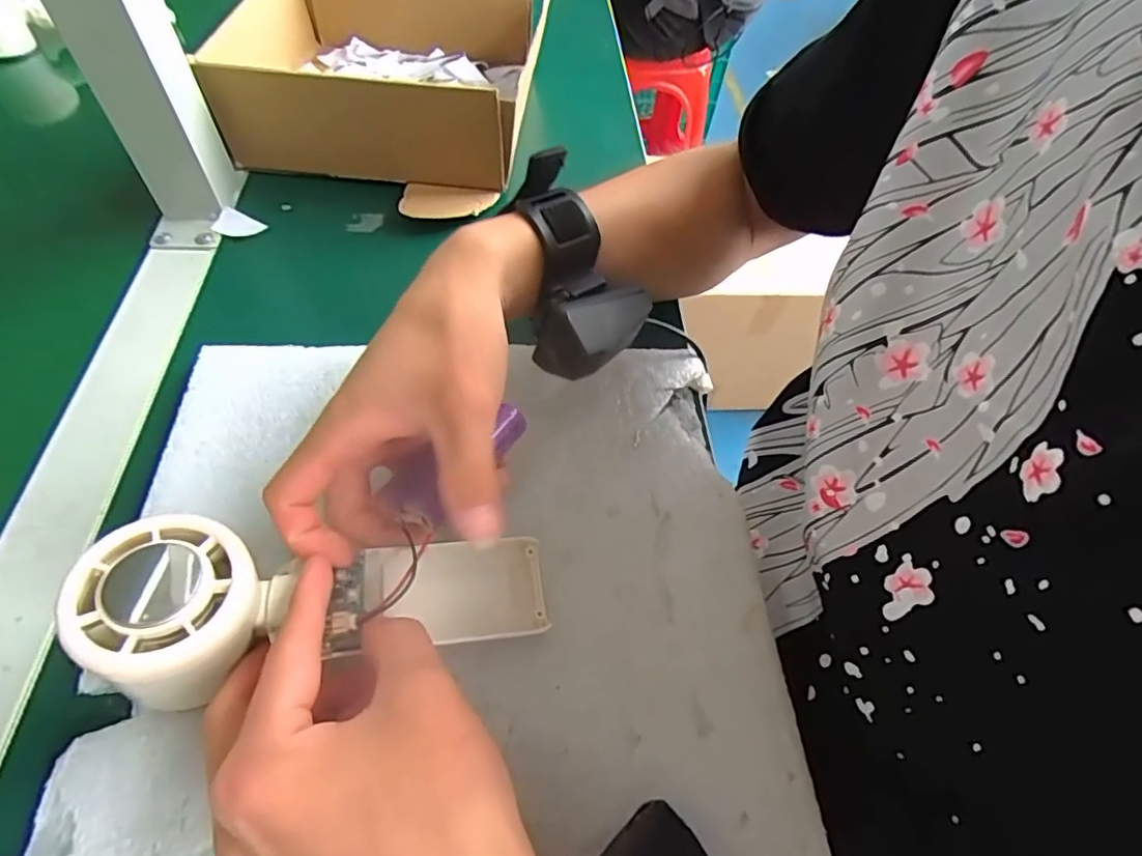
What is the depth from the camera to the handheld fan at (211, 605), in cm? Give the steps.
Opposite edges: (56, 612), (547, 612)
Real span across the line of sight ≈ 19.0 cm
Span in the image = 547 − 56 = 491 px
Focal length ≈ 600 px
Depth = focal length × real span ÷ span in the image = 600 × 19.0 ÷ 491 = 23.2 cm
